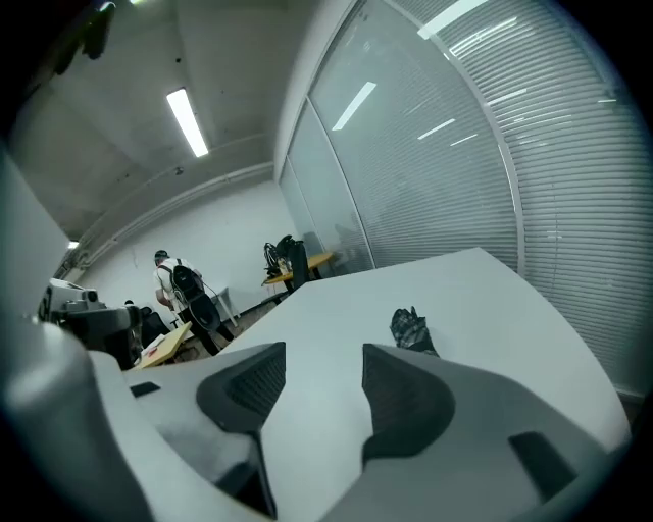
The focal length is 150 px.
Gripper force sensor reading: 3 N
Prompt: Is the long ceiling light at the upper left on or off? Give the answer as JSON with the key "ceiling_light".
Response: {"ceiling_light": "on"}

Prompt: Give me the range from the camera to the umbrella @ (x=410, y=328).
Response: 23.8cm

Prompt: Where along the depth axis is the surface at (x=385, y=303), counting from the camera?
Response: 45.4cm

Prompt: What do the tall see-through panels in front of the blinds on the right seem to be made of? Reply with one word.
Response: Glass

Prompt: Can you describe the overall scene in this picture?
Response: A fisheye wrist view shows an office-like room with a large white table and a dark, patterned folded item lying on it. Tall glass panels with blinds run along the right side, and in the background a person wearing a black backpack stands near some small tables. The gripper's grey and black fingers reach in from the bottom of the view.

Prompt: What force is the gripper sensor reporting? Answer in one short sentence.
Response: The gripper force sensor reports 3 N.

Prompt: Which is further off, the surface at (x=253, y=149) or the surface at (x=445, y=343)?
Response: The surface at (x=253, y=149)

